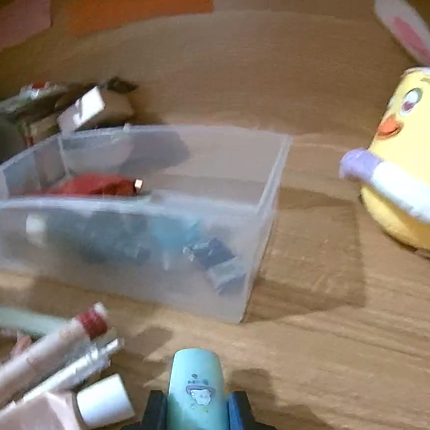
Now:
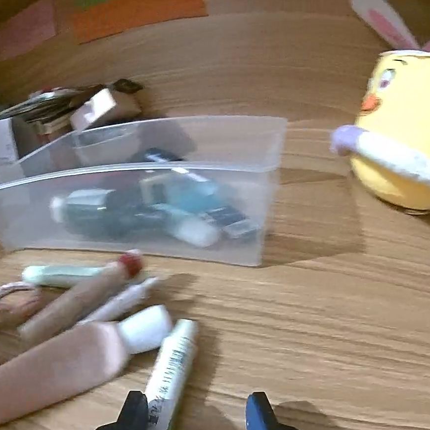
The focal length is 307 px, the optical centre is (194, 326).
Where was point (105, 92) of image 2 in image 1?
[95, 92]
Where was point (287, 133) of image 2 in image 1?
[292, 148]
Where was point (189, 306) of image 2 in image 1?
[159, 369]
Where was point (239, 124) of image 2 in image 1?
[238, 140]
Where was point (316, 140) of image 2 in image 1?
[323, 157]
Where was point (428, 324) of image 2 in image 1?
[423, 403]
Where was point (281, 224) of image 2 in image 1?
[274, 263]
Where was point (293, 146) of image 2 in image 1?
[298, 161]
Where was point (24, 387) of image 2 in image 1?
out of view
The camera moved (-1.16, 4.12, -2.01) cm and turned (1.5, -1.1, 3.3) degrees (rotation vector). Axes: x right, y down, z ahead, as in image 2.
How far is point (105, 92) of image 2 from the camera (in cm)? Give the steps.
Match in image 1: (95, 92)
Lens distortion: too large to triangulate
Depth ≈ 29.9 cm
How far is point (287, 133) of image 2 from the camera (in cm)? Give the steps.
Match in image 1: (292, 148)
Lens distortion: too large to triangulate
Depth ≈ 33.8 cm
